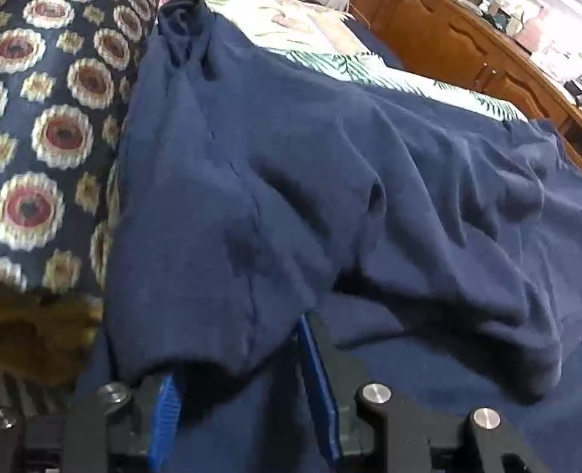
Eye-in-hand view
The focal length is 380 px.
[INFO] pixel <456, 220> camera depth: 18 centimetres
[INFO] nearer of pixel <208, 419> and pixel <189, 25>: pixel <208, 419>
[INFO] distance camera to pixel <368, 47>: 116 centimetres
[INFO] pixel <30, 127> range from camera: 6 centimetres
